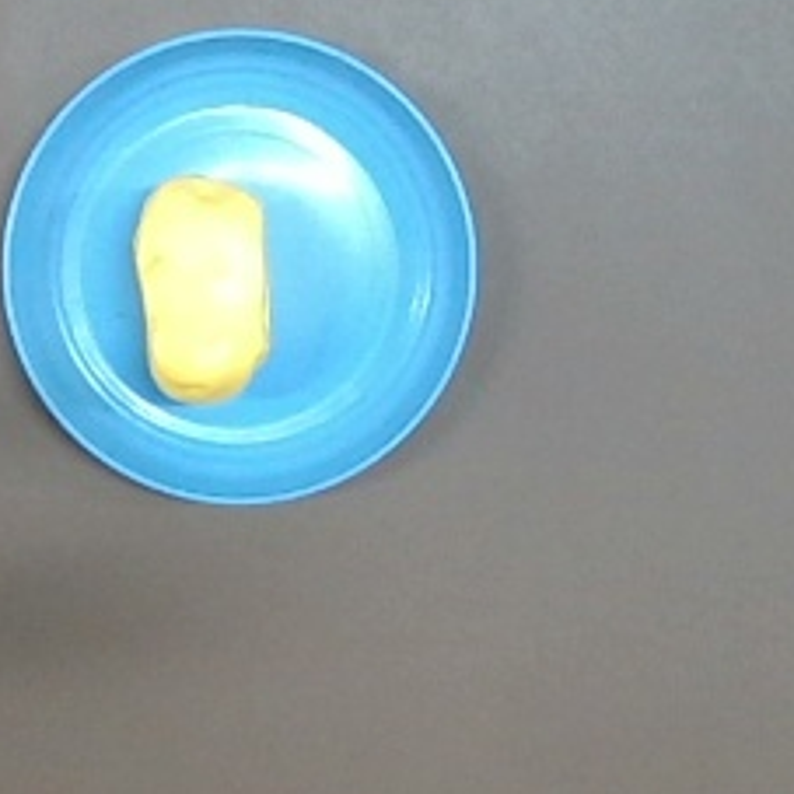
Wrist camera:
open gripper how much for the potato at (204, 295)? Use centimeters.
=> 5.0
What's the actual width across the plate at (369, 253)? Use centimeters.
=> 20.0
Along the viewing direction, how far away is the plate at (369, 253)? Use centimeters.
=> 57.9
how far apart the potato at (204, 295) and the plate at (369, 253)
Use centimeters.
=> 8.4
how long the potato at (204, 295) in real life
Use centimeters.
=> 9.2
